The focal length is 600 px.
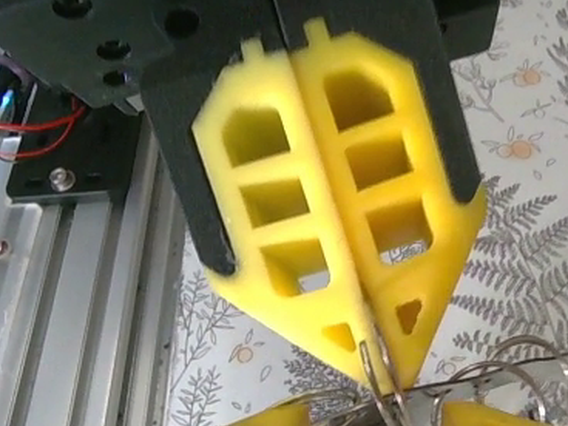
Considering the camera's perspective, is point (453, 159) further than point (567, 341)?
No

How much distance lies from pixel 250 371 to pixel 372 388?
201 millimetres

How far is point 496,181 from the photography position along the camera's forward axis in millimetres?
329

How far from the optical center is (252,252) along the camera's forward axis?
10.6 cm

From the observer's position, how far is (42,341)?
0.329 metres

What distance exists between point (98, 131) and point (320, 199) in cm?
30.8

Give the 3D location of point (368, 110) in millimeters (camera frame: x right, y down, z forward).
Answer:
(16, -19, 109)

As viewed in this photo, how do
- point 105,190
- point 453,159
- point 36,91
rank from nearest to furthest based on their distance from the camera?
point 453,159 < point 105,190 < point 36,91

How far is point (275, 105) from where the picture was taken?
10.3 cm

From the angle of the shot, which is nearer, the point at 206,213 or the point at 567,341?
the point at 206,213

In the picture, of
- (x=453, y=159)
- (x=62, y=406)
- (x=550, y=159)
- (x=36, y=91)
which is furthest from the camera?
(x=36, y=91)

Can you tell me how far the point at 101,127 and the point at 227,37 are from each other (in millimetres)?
296

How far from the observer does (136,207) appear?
0.363 m

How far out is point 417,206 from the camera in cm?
10.4

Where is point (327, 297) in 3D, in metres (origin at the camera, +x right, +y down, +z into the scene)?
(0.008, 0.015, 0.105)

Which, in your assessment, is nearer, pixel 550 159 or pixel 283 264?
pixel 283 264

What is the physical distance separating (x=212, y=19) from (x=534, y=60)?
31.8cm

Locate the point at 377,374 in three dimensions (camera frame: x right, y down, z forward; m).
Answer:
(0.016, 0.028, 0.105)

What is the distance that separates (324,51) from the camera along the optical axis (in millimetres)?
102

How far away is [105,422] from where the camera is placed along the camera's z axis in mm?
303

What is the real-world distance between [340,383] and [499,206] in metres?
0.129

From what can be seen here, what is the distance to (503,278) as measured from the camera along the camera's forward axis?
29.9cm

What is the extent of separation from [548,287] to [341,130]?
0.742ft
